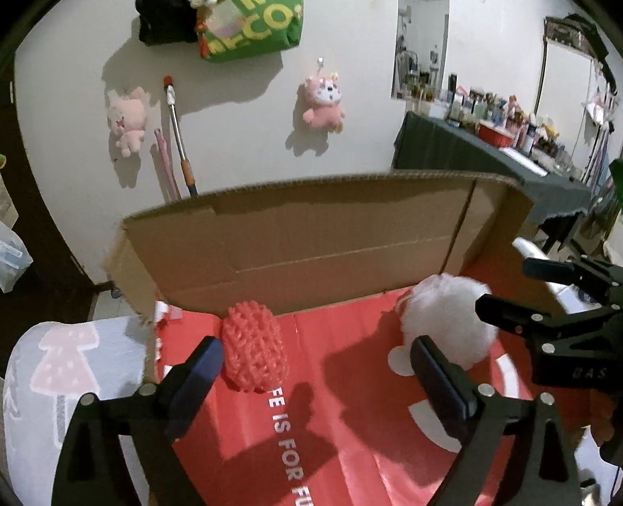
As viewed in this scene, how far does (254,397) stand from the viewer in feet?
0.575

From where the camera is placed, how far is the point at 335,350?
0.683 feet

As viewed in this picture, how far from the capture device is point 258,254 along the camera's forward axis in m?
0.180

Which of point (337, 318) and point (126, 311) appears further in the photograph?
point (126, 311)

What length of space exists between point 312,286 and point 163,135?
3.097ft

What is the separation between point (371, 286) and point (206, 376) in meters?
0.188

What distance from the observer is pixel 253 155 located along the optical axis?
96.7 cm

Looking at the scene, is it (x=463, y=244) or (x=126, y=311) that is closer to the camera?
(x=463, y=244)

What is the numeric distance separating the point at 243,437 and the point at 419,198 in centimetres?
23.4

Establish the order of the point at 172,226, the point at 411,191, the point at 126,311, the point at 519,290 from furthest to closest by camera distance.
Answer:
the point at 126,311 → the point at 519,290 → the point at 411,191 → the point at 172,226

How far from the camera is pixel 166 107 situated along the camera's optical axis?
2.302 feet

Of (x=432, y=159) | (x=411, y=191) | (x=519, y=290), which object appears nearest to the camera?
(x=411, y=191)

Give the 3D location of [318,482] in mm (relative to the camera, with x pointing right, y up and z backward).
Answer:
(4, -167, -123)

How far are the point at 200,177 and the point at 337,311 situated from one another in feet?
3.126

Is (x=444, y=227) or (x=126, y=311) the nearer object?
(x=444, y=227)

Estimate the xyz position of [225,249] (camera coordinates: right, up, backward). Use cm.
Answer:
(-6.1, 0.3, -16.8)

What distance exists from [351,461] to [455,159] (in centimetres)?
96.8

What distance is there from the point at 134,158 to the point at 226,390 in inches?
41.00

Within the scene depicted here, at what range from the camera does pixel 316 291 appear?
22.4cm

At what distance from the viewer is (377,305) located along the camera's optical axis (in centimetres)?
24.2

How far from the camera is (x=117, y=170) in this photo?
0.779m

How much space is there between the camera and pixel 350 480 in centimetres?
12.3

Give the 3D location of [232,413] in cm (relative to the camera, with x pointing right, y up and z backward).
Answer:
(-6.3, -12.5, -15.8)
